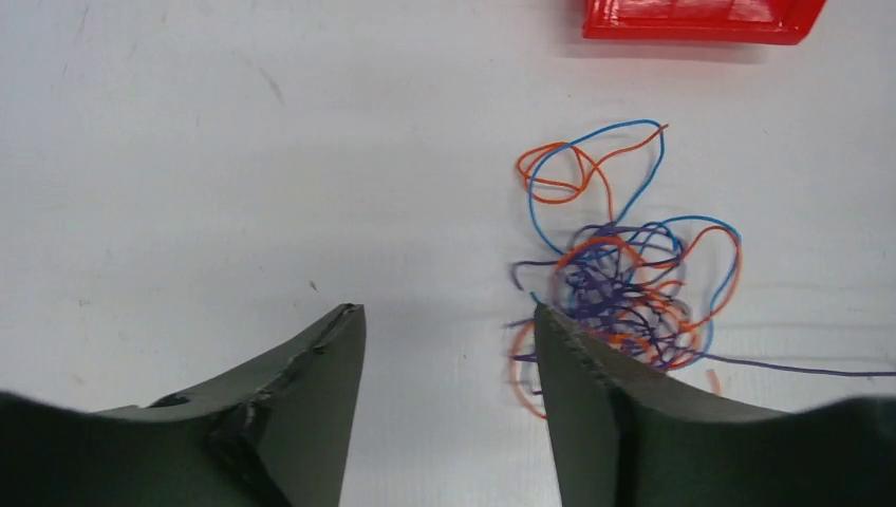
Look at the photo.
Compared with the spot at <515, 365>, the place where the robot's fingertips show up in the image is higher.
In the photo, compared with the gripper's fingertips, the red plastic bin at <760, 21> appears higher.
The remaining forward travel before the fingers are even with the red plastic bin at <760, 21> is 167 mm.
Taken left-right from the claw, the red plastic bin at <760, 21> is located 161 mm right.
